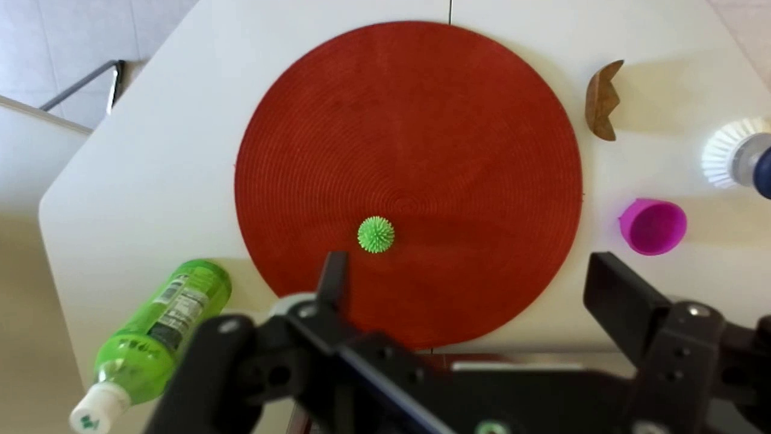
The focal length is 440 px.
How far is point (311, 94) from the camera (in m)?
0.45
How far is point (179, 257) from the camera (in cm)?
51.2
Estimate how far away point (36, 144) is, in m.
0.67
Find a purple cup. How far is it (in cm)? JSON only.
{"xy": [653, 227], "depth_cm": 46.5}
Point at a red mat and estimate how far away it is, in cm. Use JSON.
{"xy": [421, 120], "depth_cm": 45.0}
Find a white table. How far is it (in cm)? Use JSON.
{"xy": [138, 199], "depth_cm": 49.1}
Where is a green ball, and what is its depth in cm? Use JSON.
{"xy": [377, 234], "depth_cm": 45.4}
